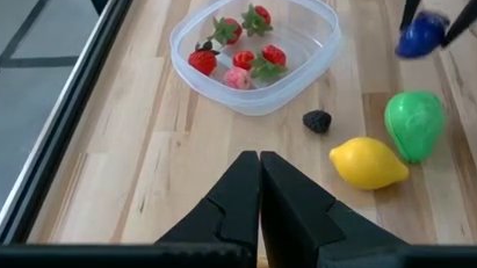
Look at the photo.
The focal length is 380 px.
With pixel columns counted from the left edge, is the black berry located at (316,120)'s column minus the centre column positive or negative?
positive
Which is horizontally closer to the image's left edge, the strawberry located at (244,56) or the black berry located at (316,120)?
the strawberry
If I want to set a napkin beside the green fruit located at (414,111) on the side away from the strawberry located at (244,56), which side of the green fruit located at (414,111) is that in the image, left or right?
right
